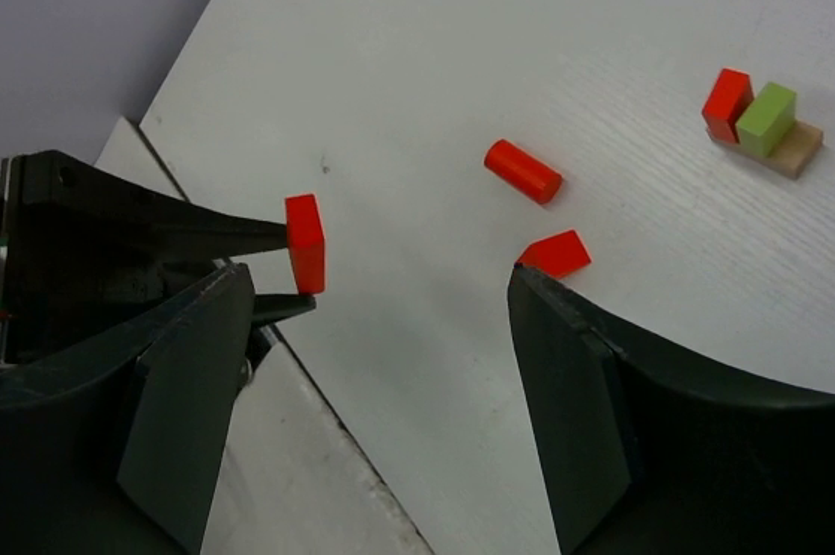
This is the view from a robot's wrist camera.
In photo terms, if a rope tied to the red block at (732, 93) is pulled leftwards, does the red block at (732, 93) move toward the centre or away from the centre?
a: toward the centre
b: away from the centre
a
Seen from the wrist camera, should the robot steer its gripper right or left to retreat from the lime-green block at (765, 121)?
a: left
b: right
a
If we keep only the pixel columns to the right of the red block at (732, 93)'s center, is the red cylinder at (529, 175)'s center kept?
a: no
b: yes
a
Would at least one of these be false in the camera view: 'the red cylinder at (529, 175) is left of the gripper', 'the gripper is right of the red cylinder at (529, 175)'?
a: yes
b: no
a
